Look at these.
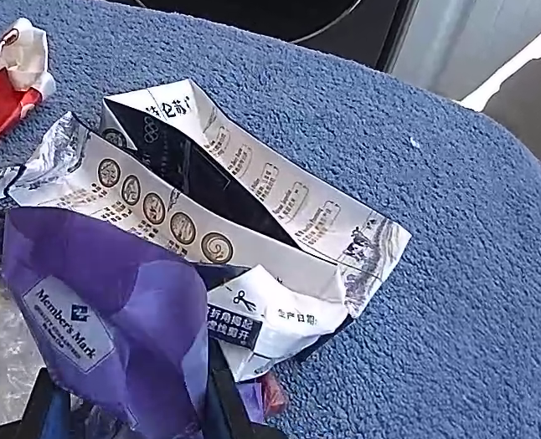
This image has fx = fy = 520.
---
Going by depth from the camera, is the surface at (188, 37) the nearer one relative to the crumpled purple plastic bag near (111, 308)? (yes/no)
no
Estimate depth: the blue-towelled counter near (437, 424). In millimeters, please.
Depth: 183 mm.
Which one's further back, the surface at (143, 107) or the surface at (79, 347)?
That's the surface at (143, 107).
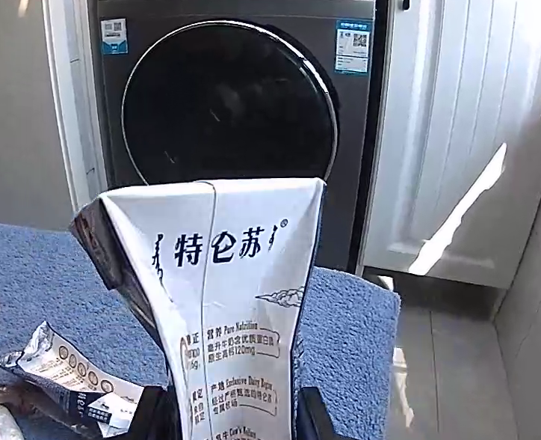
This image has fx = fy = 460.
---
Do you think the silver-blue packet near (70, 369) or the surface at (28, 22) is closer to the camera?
Closer: the silver-blue packet near (70, 369)
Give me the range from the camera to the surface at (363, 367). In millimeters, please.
Close to 357 mm.
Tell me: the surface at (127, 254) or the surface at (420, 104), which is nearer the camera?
The surface at (127, 254), I think.
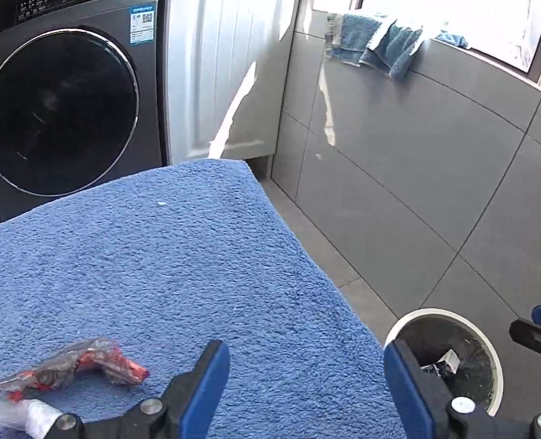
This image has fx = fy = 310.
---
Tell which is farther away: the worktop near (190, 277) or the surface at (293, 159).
Looks like the surface at (293, 159).
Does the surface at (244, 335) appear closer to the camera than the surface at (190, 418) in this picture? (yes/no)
no
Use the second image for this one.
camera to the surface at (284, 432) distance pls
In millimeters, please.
That's 98 mm.
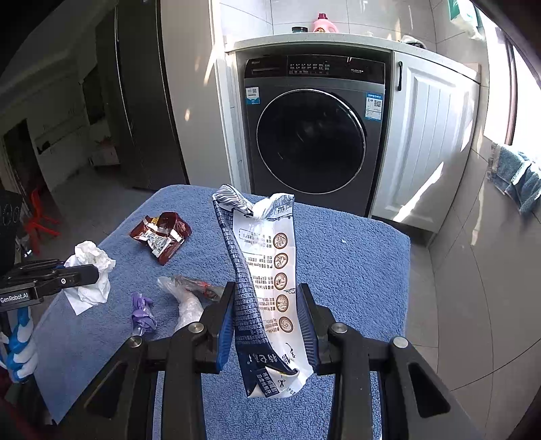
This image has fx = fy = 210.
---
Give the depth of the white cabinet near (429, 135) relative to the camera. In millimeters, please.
I'd estimate 566 mm.
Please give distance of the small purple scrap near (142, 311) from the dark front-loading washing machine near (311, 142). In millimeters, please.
Looks like 816 mm.
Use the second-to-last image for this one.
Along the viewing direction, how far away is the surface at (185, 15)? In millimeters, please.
It's roughly 698 mm from the lens.
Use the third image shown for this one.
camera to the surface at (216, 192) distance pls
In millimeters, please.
352 mm or so.
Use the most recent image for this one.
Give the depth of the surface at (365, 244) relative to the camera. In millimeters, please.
Around 313 mm.
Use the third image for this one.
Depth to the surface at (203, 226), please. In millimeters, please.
It's about 309 mm away.
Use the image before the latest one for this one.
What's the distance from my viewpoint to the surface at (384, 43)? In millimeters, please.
574 mm.
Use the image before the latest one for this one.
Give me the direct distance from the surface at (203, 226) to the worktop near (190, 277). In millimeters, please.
~65 mm
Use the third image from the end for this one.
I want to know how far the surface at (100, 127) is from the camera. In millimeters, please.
Maybe 1052 mm.
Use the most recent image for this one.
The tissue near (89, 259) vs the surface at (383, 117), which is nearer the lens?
That's the tissue near (89, 259).
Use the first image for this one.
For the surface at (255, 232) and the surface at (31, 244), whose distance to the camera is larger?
I'd go with the surface at (255, 232).
